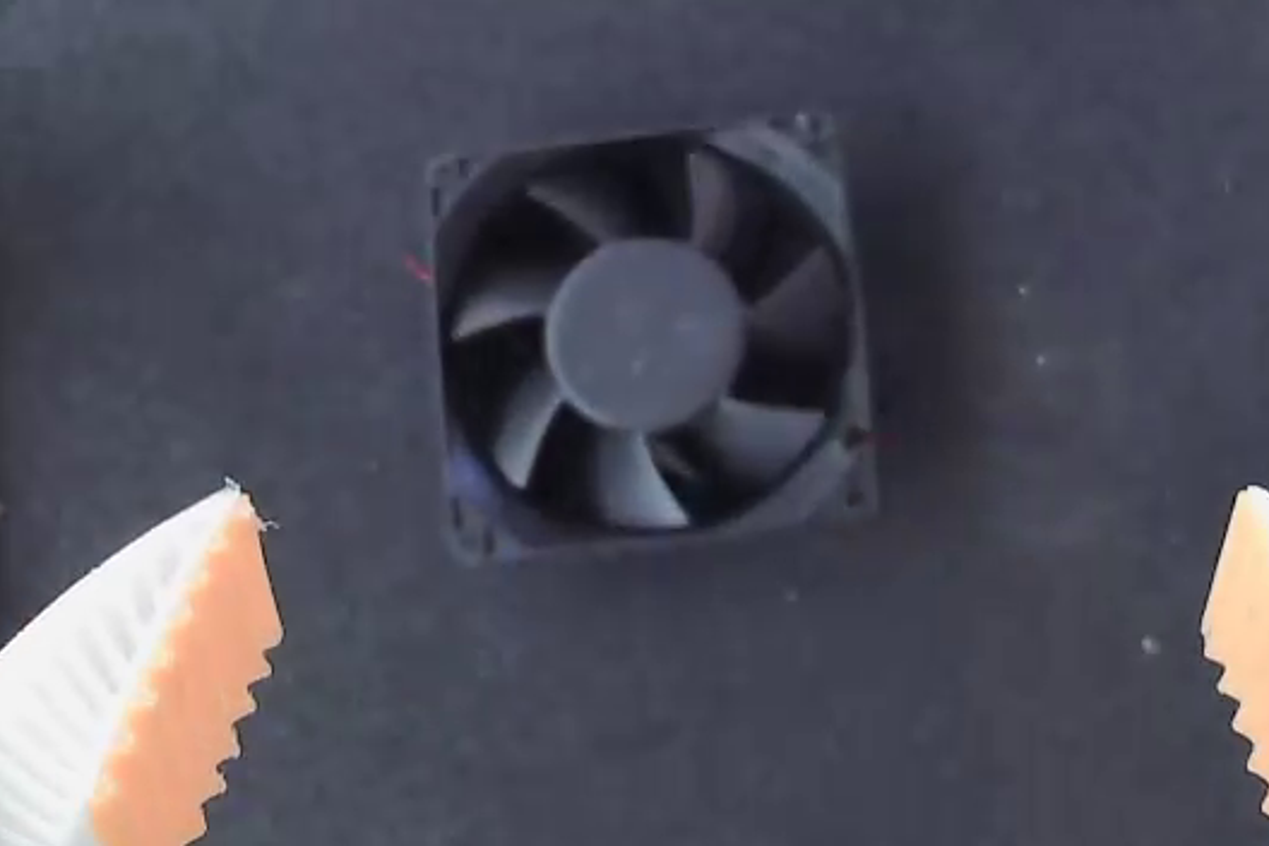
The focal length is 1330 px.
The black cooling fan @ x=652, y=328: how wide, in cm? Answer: 9.3
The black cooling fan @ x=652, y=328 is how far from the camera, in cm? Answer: 29.1
